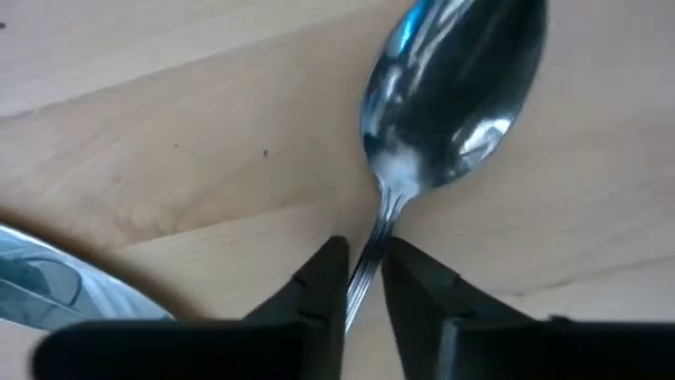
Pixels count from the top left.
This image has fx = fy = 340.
Query: Depth estimate for the surface at (496, 263), please.
Result: 11.3 centimeters
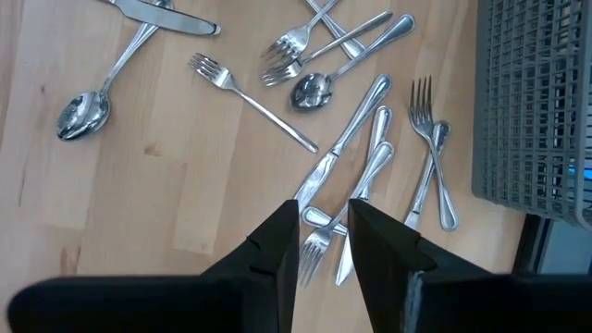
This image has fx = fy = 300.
Query: Depth estimate for the caddy at (537, 103), please.
Result: 28.1 centimeters
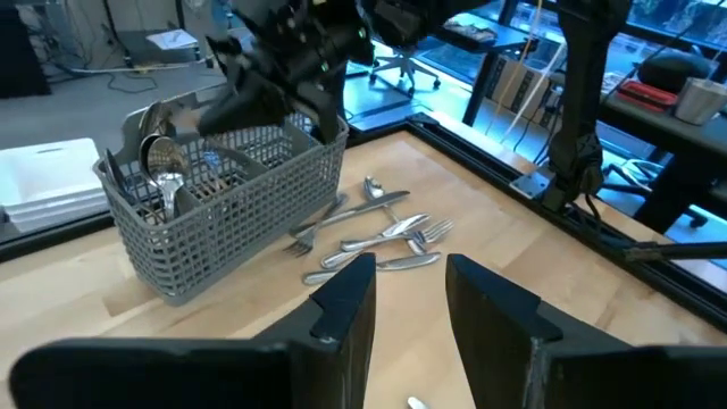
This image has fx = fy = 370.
Query: Depth estimate for the table at (404, 297), please.
Result: 50.5 centimeters
